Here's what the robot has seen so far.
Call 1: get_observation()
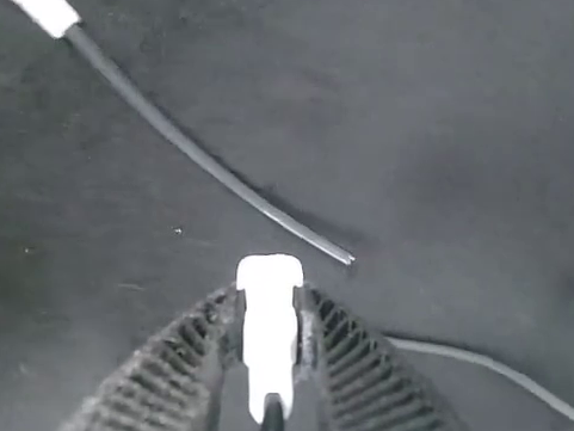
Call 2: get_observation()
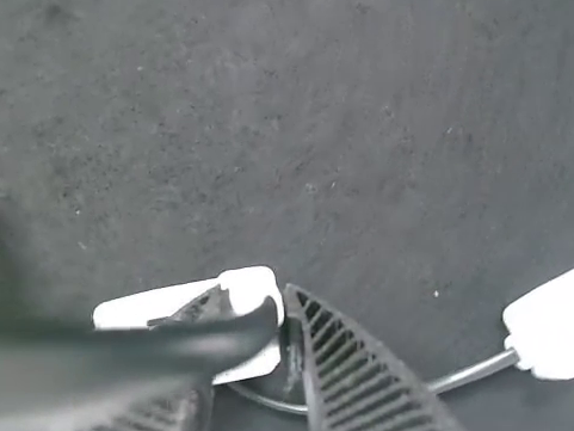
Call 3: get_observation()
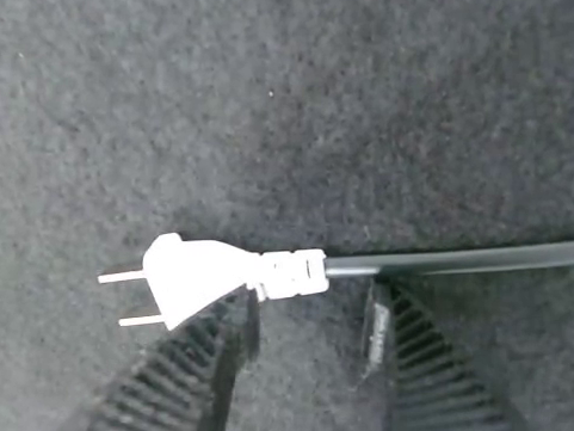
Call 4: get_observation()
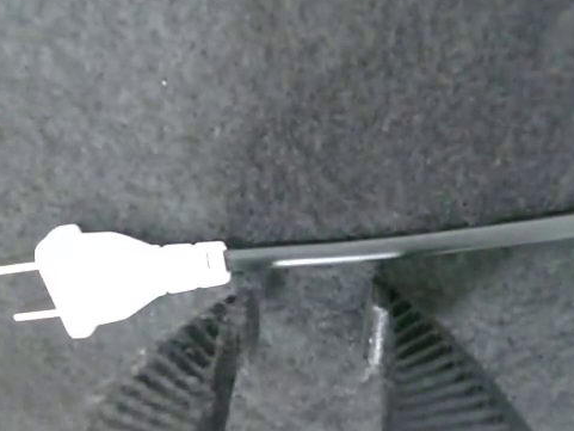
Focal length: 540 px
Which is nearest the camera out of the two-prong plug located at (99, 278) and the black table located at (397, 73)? the black table
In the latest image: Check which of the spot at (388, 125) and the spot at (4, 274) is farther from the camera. the spot at (4, 274)
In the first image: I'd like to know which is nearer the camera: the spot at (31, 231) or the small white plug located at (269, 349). the small white plug located at (269, 349)
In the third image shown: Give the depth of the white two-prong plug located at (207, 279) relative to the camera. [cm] 15.4cm
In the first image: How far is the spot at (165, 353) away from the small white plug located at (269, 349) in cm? 2.4cm
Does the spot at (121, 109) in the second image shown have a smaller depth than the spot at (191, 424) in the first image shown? nope
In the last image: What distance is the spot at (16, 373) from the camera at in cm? 17.2cm
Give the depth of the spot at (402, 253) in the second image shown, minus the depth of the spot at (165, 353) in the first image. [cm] 9.7cm
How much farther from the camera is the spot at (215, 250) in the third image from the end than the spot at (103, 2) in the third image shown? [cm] 5.2cm
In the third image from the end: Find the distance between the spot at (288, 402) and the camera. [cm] 18.4cm
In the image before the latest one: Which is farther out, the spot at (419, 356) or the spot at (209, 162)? the spot at (209, 162)
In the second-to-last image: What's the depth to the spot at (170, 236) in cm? 15.6cm
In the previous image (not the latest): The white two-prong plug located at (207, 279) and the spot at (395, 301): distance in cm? 5.7cm
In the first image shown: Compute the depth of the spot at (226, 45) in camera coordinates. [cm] 20.6cm
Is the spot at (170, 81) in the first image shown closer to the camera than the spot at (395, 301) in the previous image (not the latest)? nope
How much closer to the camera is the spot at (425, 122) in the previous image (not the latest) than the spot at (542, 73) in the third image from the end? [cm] 10.0cm
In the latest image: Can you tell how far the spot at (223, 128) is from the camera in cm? 13.0cm
